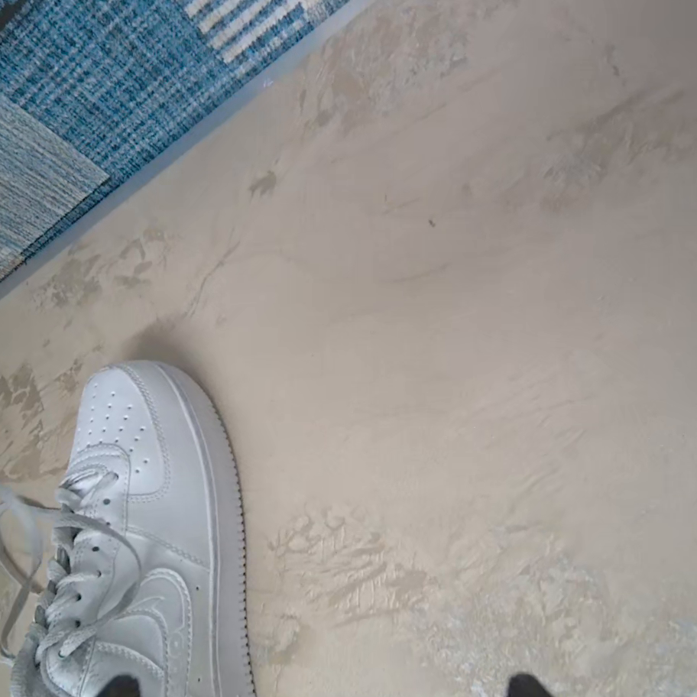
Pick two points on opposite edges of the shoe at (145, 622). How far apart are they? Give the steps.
Real size ≈ 11.3 cm
Opposite edges: (28, 633), (245, 614)
Size in pixels = √((245 − 28)² + (633 − 614)²) = 218 px
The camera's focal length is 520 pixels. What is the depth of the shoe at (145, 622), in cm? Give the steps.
Distance from the camera = focal length × real size ÷ size in pixels = 520 × 11.3 ÷ 218 = 27.0 cm
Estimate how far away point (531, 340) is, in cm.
26.2
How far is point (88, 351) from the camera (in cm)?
42.5
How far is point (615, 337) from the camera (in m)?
0.24
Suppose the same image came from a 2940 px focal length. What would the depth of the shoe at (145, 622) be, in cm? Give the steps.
Distance from the camera = focal length × real size ÷ size in pixels = 2940 × 11.3 ÷ 218 = 152.4 cm
